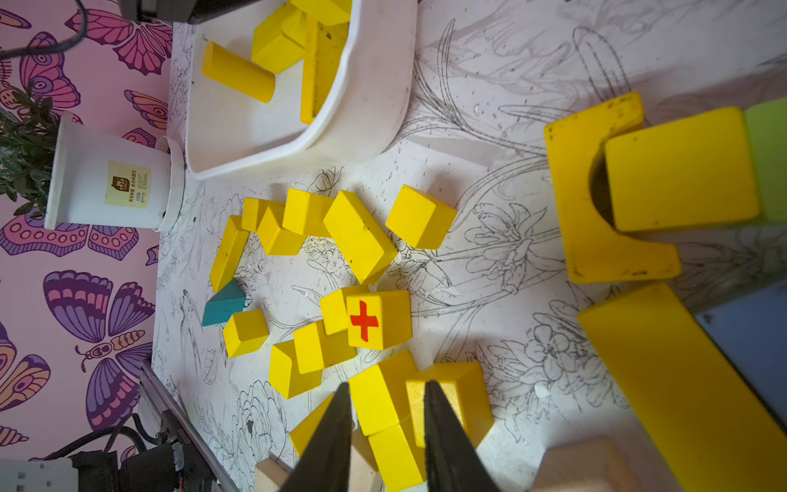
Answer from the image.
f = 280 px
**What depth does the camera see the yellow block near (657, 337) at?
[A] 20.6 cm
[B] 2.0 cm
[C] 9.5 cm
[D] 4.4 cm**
C

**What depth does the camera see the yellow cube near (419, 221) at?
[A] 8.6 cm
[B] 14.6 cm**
B

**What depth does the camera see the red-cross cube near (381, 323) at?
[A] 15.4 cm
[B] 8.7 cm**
A

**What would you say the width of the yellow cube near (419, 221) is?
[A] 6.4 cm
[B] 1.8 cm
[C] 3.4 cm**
C

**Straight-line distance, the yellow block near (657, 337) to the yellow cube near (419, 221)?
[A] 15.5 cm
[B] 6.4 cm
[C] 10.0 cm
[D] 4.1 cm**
C

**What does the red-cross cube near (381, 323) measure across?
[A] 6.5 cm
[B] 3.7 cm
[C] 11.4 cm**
B

